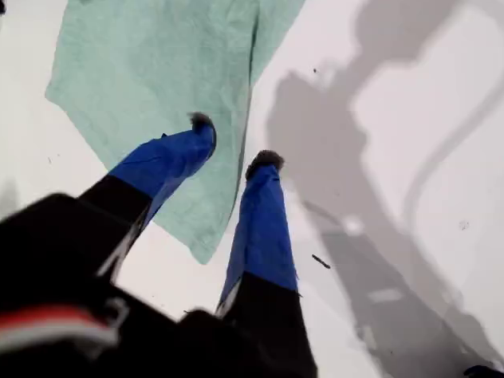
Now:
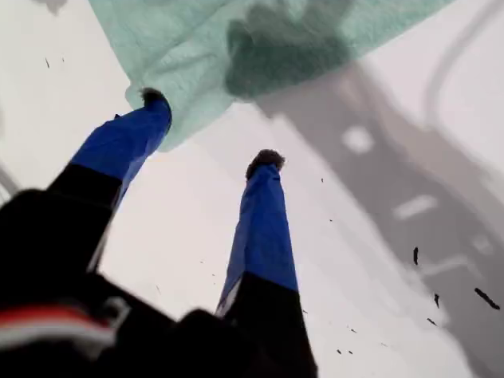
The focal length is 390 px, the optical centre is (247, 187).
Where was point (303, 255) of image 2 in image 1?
[211, 258]
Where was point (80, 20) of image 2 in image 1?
[74, 122]
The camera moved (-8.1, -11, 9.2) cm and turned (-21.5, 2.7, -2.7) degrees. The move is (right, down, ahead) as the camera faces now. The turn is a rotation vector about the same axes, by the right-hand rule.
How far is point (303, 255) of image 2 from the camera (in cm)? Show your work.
Match in image 1: (211, 258)
Lens distortion: small
Corrected for the turn = (211, 258) rotated by (21.5, -2.7, 2.7) degrees = (192, 108)
Parallax in y = 108 − 255 = -147 px
Pixels from centre = 108 − 187 = -79 px
Depth = (focal length × move down − pixels from centre × move ahead) ÷ parallax = (390 × (-11) − (-79) × 9.2) ÷ (-147) = (-4290 − (-726.8)) ÷ (-147) = -3563.2 ÷ (-147) = 24.2 cm
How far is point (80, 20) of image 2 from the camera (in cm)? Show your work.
Match in image 1: (74, 122)
Lens distortion: small
Corrected for the turn = (74, 122) rotated by (21.5, -2.7, 2.7) degrees = (30, -62)
Parallax in y = -62 − 20 = -82 px
Pixels from centre = -62 − 187 = -249 px
Depth = (focal length × move down − pixels from centre × move ahead) ÷ parallax = (390 × (-11) − (-249) × 9.2) ÷ (-82) = (-4290 − (-2290.8)) ÷ (-82) = -1999.2 ÷ (-82) = 24.4 cm
